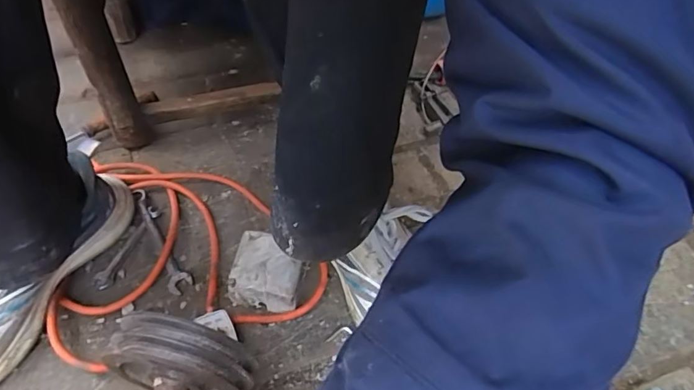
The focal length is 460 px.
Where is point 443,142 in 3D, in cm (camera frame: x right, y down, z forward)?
(4.2, -2.3, 20.1)

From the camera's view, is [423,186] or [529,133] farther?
[423,186]

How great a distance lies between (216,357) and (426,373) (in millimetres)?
244

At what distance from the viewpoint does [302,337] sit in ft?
1.58

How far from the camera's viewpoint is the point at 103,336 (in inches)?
18.66

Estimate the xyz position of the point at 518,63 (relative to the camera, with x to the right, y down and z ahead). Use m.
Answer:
(0.053, -0.041, 0.143)

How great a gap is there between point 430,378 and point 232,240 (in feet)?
1.49

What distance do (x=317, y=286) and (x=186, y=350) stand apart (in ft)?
0.63

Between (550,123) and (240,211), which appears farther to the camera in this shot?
(240,211)

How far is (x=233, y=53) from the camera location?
797 millimetres

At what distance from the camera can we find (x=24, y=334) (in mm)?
450

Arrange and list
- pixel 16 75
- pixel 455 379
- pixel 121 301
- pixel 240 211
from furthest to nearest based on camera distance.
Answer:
pixel 240 211 > pixel 121 301 > pixel 16 75 > pixel 455 379

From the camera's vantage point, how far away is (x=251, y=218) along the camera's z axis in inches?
22.66

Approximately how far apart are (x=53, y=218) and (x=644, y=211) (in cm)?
37.7

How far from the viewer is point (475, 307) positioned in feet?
0.44

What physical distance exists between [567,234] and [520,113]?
3.9cm

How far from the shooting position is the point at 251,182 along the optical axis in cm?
61.3

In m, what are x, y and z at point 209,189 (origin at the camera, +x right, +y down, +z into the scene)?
(-0.180, -0.007, 0.598)

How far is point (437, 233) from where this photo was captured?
15.5 centimetres

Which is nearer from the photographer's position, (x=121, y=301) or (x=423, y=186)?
(x=121, y=301)

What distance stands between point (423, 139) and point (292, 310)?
32.4cm

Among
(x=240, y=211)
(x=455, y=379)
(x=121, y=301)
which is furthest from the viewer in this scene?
(x=240, y=211)

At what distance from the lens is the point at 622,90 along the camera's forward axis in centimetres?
13.8
